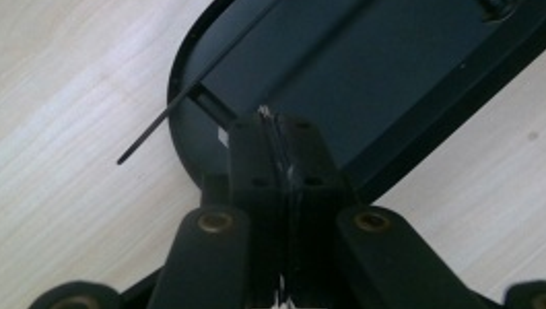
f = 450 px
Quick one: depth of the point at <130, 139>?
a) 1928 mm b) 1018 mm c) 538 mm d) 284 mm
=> d) 284 mm
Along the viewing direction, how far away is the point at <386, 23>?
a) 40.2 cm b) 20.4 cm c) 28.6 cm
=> c) 28.6 cm
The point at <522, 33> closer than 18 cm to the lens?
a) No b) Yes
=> a) No
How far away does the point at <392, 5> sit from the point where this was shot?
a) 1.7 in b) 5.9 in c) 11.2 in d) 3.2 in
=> c) 11.2 in
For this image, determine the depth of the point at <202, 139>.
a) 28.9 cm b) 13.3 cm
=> a) 28.9 cm
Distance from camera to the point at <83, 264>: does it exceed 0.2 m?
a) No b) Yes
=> b) Yes
